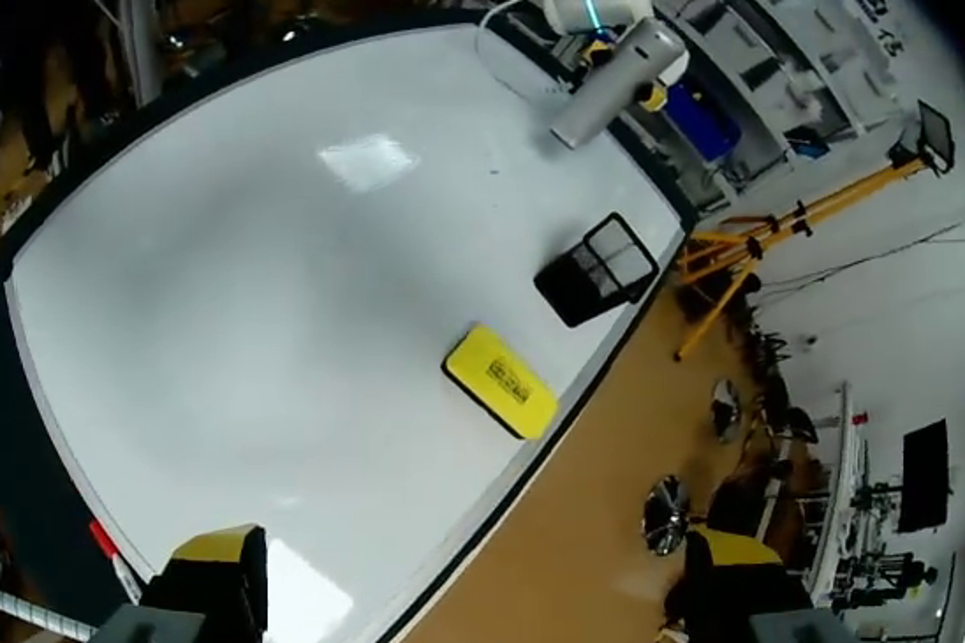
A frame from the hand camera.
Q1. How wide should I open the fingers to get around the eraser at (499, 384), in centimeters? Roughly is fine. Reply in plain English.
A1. The physical width of the eraser at (499, 384) comes out to 6cm.

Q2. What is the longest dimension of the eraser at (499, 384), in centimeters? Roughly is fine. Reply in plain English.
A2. The longest side of the eraser at (499, 384) is approximately 11cm.

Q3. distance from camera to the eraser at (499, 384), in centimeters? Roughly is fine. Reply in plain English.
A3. The eraser at (499, 384) is at a depth of 33cm.

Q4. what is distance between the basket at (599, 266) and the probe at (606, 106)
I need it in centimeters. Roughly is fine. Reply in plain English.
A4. Measured in 3D, the distance from the basket at (599, 266) to the probe at (606, 106) is 18cm.

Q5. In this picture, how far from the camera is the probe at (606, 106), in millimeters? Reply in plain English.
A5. Along the camera's viewing axis, the probe at (606, 106) is 293mm out.

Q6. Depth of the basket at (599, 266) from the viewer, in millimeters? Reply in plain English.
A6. The distance between the lens and the basket at (599, 266) is 320mm.

